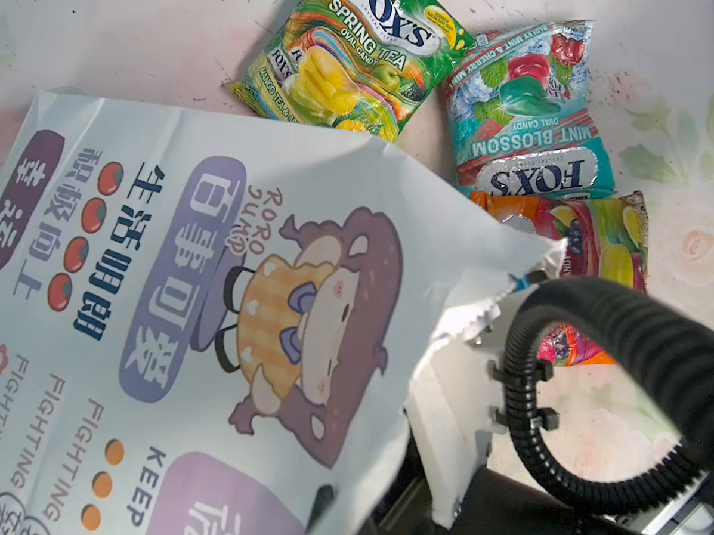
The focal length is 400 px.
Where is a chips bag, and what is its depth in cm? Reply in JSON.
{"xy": [524, 131], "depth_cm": 29.9}
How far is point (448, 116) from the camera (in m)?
0.316
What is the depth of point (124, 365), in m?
0.138
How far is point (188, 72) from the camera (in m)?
0.323
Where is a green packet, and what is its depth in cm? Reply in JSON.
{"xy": [369, 42], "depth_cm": 29.7}
